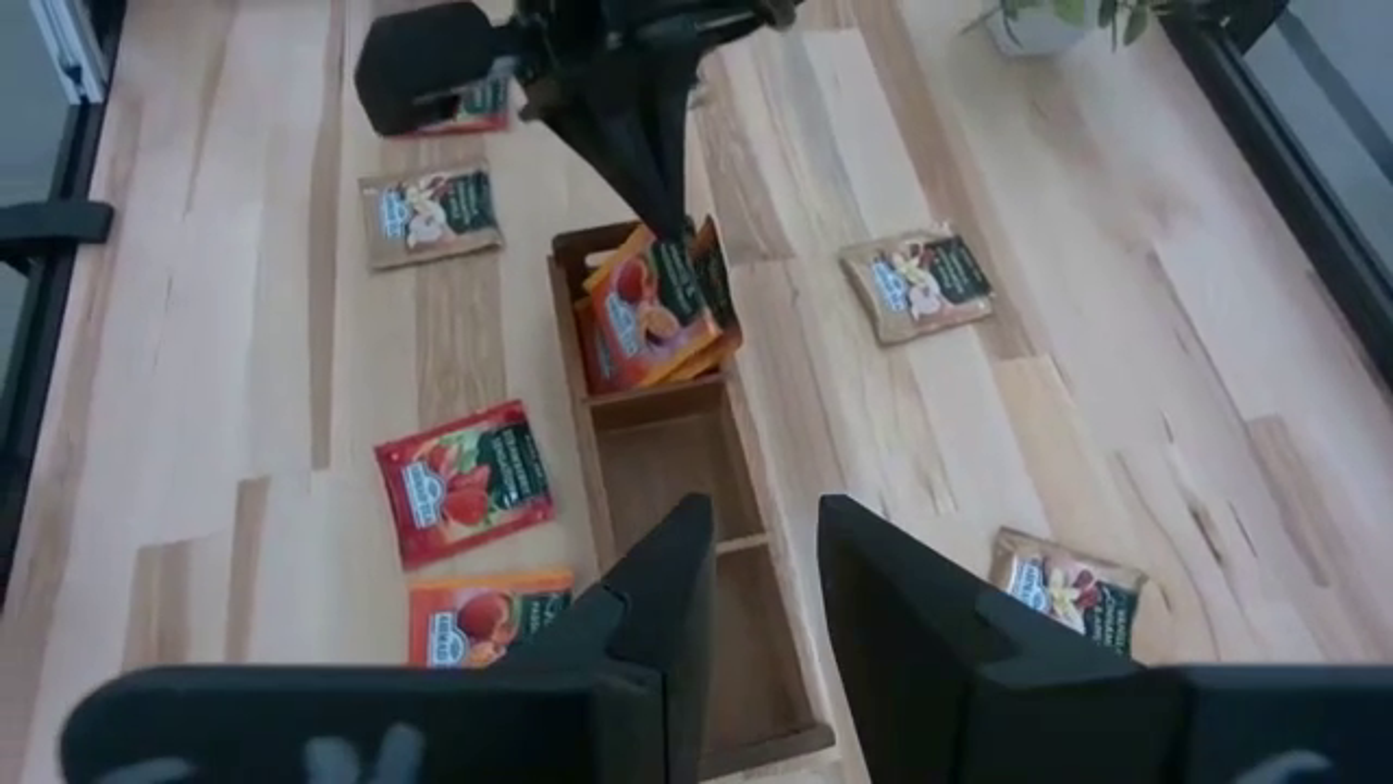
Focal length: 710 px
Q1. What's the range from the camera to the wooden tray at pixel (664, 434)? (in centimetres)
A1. Somewhere near 36.3 centimetres.

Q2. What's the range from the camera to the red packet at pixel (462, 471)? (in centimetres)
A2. Somewhere near 35.2 centimetres.

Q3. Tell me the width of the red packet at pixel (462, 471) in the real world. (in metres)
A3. My estimate is 0.072 metres.

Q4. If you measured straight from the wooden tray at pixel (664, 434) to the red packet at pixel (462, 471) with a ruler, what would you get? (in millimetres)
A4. About 102 millimetres.

